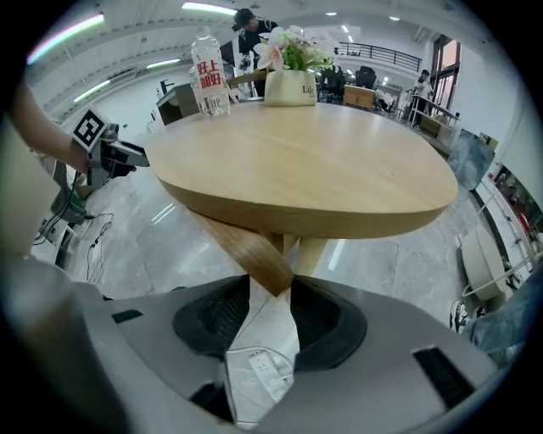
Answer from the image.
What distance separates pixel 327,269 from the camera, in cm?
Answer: about 44.4 centimeters
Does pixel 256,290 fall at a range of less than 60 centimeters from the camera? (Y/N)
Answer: Y
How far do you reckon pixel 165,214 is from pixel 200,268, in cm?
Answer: about 51.1 centimeters
